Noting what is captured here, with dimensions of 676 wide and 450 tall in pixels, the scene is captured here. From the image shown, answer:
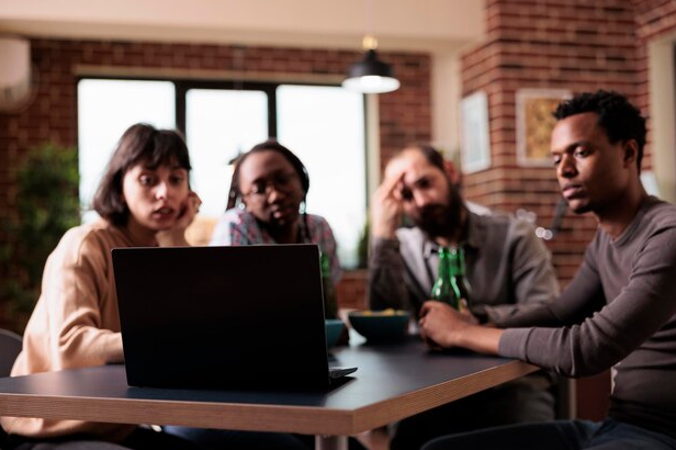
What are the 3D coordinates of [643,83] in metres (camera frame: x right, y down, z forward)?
(2.26, -1.04, 6.34)

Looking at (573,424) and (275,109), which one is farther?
(275,109)

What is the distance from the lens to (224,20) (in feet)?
19.2

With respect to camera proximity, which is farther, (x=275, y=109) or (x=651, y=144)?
(x=275, y=109)

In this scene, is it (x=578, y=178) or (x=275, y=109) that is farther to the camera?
(x=275, y=109)

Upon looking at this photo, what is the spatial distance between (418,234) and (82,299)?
1.17 m

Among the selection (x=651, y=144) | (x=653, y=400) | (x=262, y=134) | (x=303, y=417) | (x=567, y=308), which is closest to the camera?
(x=303, y=417)

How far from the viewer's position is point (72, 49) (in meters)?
7.16

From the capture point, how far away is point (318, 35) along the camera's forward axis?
6124mm

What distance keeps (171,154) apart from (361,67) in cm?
344

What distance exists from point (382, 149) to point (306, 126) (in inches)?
27.9

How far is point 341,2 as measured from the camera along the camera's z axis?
603cm

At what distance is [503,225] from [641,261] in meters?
0.94

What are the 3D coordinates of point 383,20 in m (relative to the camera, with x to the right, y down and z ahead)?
(0.32, -1.45, 6.10)

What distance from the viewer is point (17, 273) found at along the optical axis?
6.82 metres

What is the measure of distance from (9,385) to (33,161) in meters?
5.70

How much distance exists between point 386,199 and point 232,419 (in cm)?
147

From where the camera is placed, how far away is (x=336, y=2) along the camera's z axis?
19.8 feet

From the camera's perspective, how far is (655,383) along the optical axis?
1.71 meters

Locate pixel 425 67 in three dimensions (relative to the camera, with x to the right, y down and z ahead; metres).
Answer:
(0.80, -1.45, 7.90)

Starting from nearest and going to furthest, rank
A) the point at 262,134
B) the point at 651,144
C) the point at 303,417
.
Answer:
the point at 303,417 < the point at 651,144 < the point at 262,134

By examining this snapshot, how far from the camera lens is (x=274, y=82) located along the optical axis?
25.0 ft

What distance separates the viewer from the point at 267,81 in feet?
24.9
